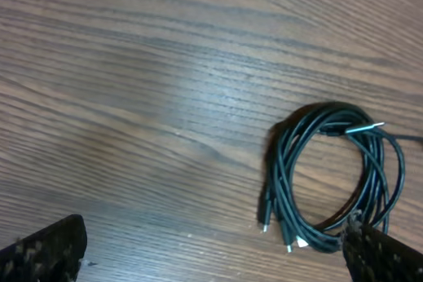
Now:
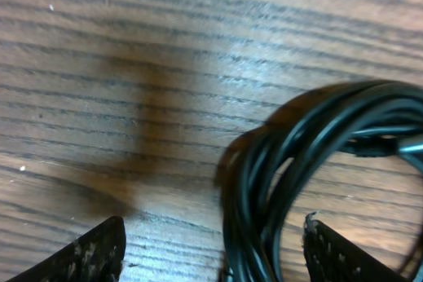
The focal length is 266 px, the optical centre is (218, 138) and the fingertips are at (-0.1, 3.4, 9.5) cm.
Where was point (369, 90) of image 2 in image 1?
[332, 105]
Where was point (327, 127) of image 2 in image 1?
[314, 121]
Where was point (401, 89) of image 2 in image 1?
[346, 106]
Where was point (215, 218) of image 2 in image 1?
[260, 163]
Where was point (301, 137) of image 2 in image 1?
[303, 125]
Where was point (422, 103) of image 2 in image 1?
[356, 113]
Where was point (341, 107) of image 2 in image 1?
[320, 112]
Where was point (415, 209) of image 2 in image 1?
[356, 168]
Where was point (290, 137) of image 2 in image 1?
[298, 125]
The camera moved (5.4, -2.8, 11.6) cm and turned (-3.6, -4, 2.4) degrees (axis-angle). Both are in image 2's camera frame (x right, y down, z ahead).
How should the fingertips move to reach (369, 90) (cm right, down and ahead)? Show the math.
Match in image 1: (332, 105)
Lens distortion: small, but there's too little parallax to triangulate reliably
Estimated depth ~ 9.8 cm
Right of the camera = (x - centre x) * depth / focal length = (369 - 218) * 9.8 / 266 = 5.6 cm
Down from the camera = (y - centre y) * depth / focal length = (90 - 138) * 9.8 / 266 = -1.8 cm
From the fingertips = (right, down, depth) - fingertips = (5.6, -1.8, 9.8) - (-0.1, 3.4, 9.5) = (5.7, -5.2, 0.3) cm
Between the fingers? no
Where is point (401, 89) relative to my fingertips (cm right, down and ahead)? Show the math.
Match in image 1: (346, 106)
Lens distortion: small
Without the rotation = (346, 106) rotated by (3.6, 4, -2.4) degrees = (369, 81)
Parallax in x = 369 - 401 = -32 px
Pixels from centre = 369 - 218 = 151 px
Depth = (focal length * move right - pixels from centre * move ahead) / parallax = (266 * 5.4 - 151 * 11.6) / (-32) = (1436.4 - 1751.6) / (-32) = -315.2 / (-32) = 9.8 cm
Right of the camera = (x - centre x) * depth / focal length = (401 - 218) * 9.8 / 266 = 6.7 cm
Down from the camera = (y - centre y) * depth / focal length = (89 - 138) * 9.8 / 266 = -1.8 cm
From the fingertips = (right, down, depth) - fingertips = (6.7, -1.8, 9.8) - (-0.1, 3.4, 9.5) = (6.8, -5.2, 0.3) cm
Between the fingers? no
